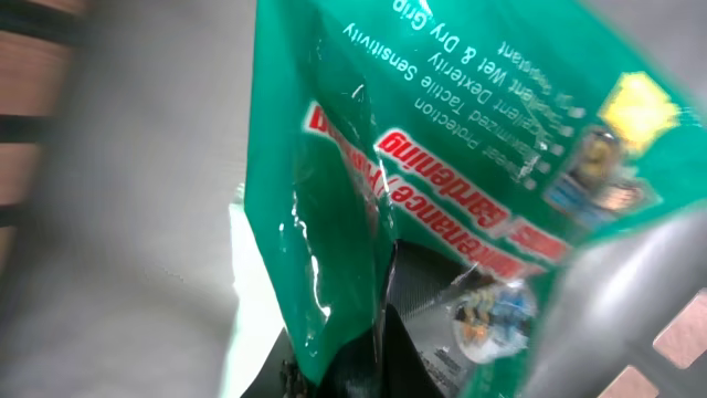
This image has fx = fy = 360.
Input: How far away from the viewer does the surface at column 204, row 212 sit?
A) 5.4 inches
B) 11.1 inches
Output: A
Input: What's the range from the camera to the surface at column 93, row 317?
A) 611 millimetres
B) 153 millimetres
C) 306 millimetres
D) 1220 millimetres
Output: B
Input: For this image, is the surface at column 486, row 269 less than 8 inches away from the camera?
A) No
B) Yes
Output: B
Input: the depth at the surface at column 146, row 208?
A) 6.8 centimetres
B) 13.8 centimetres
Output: B
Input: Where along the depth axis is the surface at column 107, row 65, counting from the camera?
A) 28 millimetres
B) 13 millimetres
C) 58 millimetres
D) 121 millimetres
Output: D
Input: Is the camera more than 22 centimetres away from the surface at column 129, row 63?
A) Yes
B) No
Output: B
